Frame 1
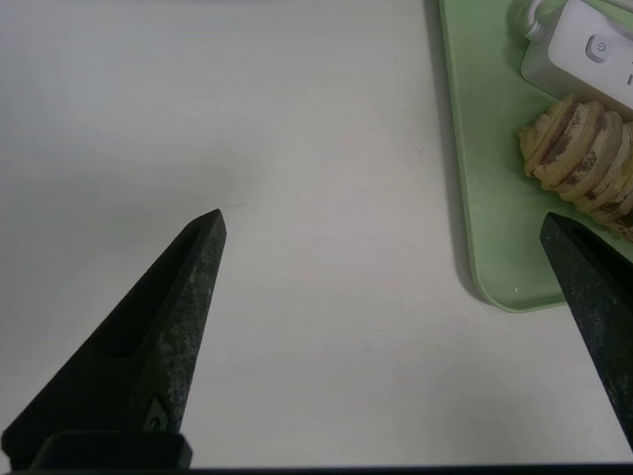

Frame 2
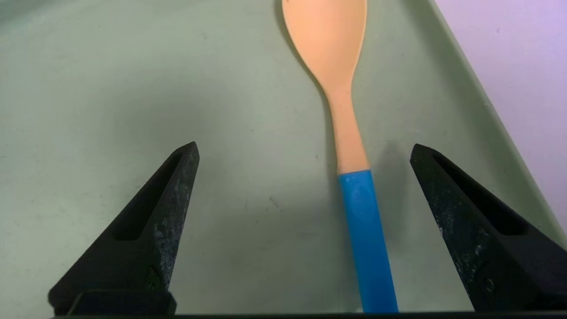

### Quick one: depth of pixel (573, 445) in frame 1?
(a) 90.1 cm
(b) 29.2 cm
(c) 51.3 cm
(b) 29.2 cm

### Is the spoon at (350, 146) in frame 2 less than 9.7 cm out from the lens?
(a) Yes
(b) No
(b) No

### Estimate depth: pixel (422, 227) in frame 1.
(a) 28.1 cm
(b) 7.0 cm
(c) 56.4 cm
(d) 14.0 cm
(a) 28.1 cm

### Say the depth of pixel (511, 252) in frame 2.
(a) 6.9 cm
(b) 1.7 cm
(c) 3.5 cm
(a) 6.9 cm

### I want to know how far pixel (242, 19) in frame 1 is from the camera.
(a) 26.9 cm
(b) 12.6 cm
(a) 26.9 cm

